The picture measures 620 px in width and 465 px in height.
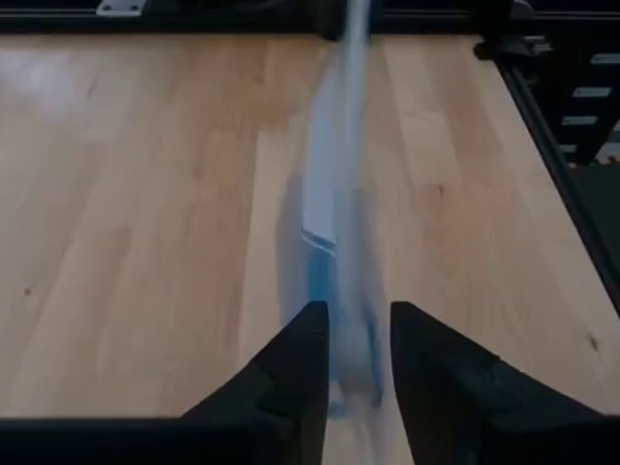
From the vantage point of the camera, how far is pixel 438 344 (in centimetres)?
8.1

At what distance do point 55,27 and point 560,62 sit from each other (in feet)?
1.938

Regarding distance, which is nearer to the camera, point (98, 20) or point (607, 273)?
point (607, 273)

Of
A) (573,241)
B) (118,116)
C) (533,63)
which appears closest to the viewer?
(573,241)

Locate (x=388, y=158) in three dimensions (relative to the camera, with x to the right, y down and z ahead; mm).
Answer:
(67, -63, 397)

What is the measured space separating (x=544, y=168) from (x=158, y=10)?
1.440 ft

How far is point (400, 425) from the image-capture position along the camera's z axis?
0.253 m

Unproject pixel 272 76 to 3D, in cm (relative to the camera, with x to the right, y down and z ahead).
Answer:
(-3.8, -15.9, 47.9)

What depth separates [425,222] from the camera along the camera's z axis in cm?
35.1

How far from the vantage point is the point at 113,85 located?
1.539ft

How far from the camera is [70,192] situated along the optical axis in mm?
371

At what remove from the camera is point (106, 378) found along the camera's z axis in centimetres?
27.2

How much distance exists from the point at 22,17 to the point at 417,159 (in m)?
0.470

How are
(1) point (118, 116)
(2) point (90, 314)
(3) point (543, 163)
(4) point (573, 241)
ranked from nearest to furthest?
(2) point (90, 314), (4) point (573, 241), (3) point (543, 163), (1) point (118, 116)

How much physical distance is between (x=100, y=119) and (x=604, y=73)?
0.576m

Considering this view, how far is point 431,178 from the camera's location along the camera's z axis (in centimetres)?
38.1

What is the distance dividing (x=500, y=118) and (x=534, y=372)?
0.840 ft

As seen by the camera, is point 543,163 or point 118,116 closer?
point 543,163

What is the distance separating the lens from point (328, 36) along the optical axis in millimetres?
516

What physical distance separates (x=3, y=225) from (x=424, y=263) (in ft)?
1.025

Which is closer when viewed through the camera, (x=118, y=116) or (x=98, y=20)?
(x=118, y=116)

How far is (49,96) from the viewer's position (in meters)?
0.456

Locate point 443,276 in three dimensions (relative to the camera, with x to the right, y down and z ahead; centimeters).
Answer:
(9.2, 3.1, 31.8)
